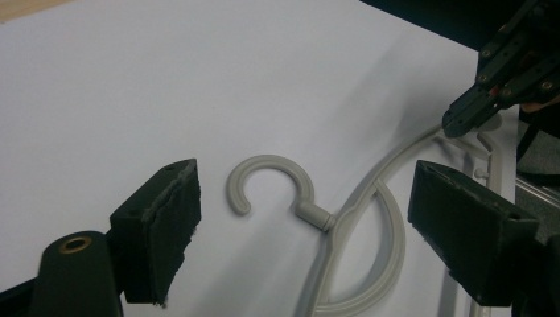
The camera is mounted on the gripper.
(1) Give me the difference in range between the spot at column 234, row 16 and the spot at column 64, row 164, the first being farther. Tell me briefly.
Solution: The spot at column 234, row 16 sits 16.3 cm further back.
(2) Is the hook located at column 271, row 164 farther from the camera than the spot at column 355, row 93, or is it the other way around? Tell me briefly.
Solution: The more distant is the spot at column 355, row 93.
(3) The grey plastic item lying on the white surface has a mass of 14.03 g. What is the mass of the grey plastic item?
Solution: The grey plastic item has a mass of 14.03 g.
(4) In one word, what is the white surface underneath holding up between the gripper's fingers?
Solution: Hanger
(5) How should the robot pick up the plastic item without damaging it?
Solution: Grip it gently by a sturdy part of its frame and avoid bending the thin curved pieces.
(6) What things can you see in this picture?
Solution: Grey plastic hanger, white tabletop, black gripper parts
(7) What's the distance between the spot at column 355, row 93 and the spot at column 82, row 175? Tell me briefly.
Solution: Somewhere around 26.5 cm.
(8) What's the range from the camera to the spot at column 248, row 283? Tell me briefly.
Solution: Around 17.7 cm.
